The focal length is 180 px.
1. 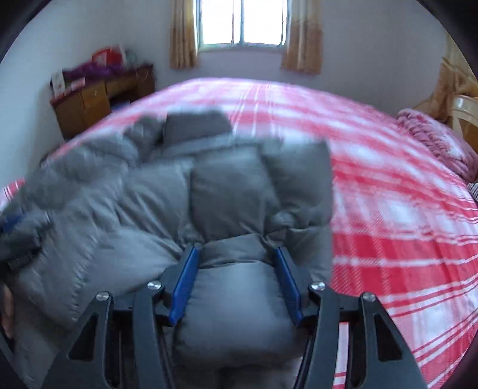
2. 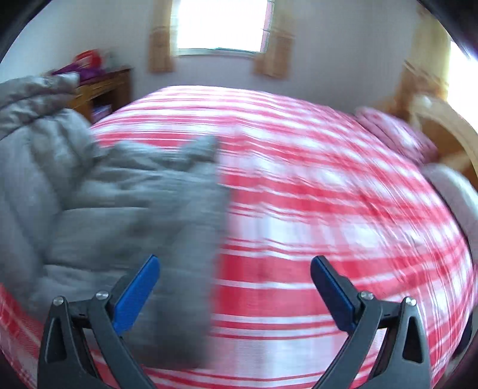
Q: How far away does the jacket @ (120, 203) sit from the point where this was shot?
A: 21 cm
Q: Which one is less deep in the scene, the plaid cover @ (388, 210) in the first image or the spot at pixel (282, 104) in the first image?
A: The plaid cover @ (388, 210) in the first image
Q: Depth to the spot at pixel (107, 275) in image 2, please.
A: 15 cm
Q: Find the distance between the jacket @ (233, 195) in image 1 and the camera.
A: 15 cm
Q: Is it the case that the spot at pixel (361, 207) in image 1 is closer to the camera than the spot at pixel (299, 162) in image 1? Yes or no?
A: No
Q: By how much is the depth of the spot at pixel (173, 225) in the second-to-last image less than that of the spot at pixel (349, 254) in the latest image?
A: 7 cm
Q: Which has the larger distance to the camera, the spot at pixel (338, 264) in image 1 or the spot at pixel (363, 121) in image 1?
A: The spot at pixel (363, 121) in image 1
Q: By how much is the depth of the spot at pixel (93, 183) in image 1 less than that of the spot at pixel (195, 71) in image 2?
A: 155 cm
